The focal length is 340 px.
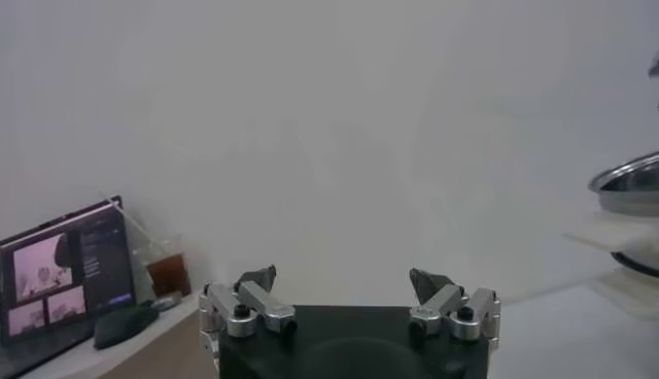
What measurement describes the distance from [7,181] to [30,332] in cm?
35.9

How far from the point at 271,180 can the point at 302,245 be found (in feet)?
0.471

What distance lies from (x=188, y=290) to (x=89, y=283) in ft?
0.778

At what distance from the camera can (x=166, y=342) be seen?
29.42 inches

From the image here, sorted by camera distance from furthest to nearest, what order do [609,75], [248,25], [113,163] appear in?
[113,163]
[248,25]
[609,75]

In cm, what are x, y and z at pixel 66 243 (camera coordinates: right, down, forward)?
(-59.6, 10.9, 76.2)

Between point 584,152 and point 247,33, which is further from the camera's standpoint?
point 247,33

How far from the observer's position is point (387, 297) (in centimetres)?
64.9

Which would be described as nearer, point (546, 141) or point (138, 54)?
point (546, 141)

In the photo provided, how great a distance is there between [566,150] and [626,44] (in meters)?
0.197

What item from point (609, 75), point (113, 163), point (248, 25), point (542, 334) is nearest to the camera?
point (542, 334)

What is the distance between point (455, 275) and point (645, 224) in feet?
1.267

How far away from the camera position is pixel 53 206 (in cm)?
78.9

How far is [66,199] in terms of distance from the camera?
0.781 metres

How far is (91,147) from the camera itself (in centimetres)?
76.1

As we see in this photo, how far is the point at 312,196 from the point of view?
0.668 meters

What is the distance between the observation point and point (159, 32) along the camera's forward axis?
72.1cm

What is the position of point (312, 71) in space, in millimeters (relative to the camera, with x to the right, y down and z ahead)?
(-33, -240, 661)

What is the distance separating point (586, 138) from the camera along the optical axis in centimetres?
58.0

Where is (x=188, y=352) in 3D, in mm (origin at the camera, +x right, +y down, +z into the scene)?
(-310, 347, 744)

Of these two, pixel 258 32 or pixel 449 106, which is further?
pixel 258 32

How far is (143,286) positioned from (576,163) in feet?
2.830

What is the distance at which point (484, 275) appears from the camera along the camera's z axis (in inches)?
24.20
